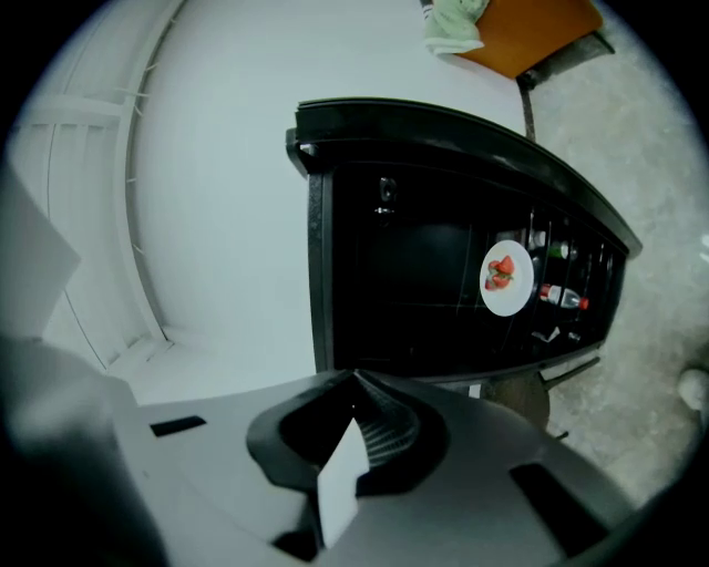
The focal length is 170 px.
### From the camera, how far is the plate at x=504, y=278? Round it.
About 27 cm.

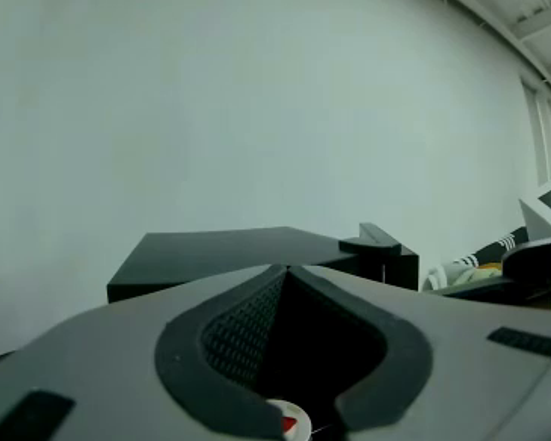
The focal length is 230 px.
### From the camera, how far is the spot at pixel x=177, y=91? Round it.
About 68 cm.

